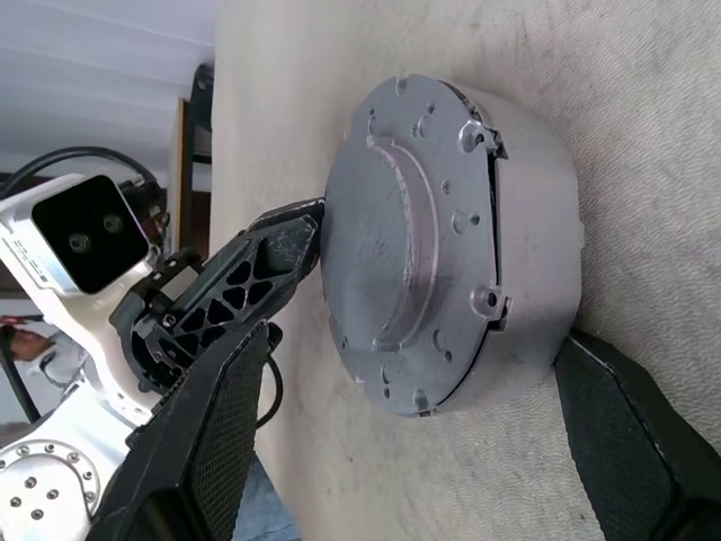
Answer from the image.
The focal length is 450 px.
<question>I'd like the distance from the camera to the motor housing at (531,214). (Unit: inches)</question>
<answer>3 inches.</answer>
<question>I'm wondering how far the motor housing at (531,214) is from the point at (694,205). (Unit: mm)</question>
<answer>30 millimetres.</answer>
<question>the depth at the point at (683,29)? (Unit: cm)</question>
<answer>8 centimetres.</answer>
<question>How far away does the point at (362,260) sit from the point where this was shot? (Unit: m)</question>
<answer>0.12 metres.</answer>
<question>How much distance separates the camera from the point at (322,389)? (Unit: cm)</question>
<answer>23 centimetres.</answer>
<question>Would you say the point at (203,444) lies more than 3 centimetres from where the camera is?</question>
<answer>Yes.</answer>
